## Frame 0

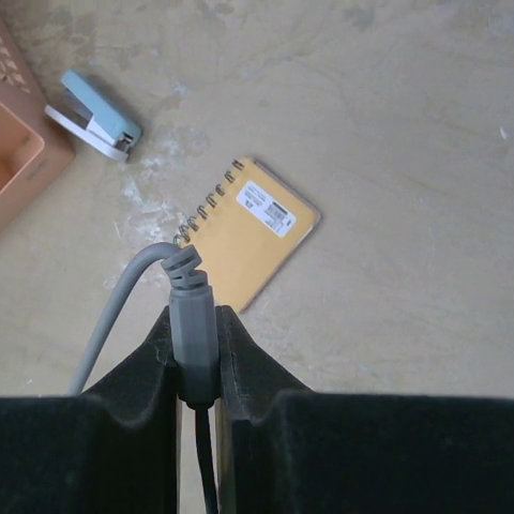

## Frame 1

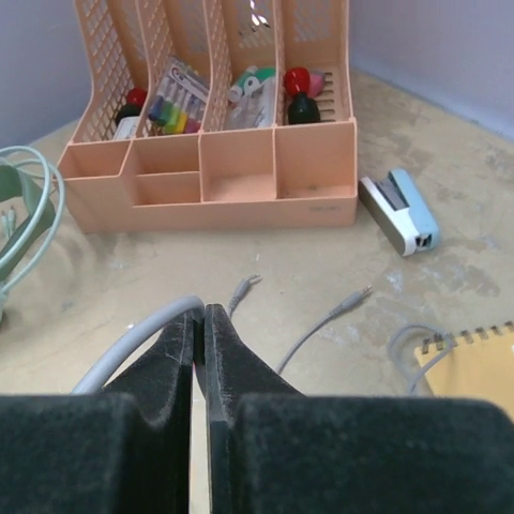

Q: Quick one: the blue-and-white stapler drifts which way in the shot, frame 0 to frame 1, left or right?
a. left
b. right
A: b
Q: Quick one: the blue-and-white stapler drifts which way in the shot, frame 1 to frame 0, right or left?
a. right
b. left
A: b
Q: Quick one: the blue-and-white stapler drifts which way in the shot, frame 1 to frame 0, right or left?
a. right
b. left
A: b
